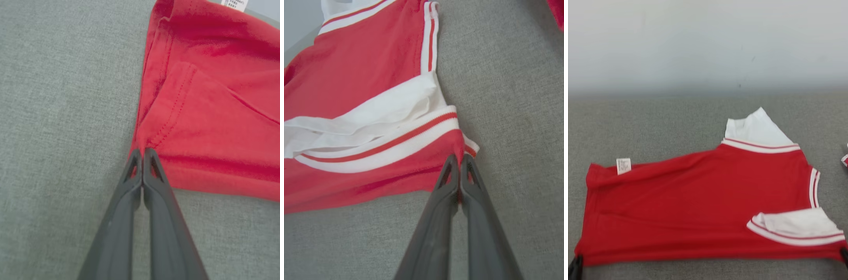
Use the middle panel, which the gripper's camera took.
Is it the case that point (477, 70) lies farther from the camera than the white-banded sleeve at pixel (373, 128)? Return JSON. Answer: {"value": false}
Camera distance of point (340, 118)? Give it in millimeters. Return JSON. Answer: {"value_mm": 178}
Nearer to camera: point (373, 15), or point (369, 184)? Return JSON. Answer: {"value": "point (369, 184)"}
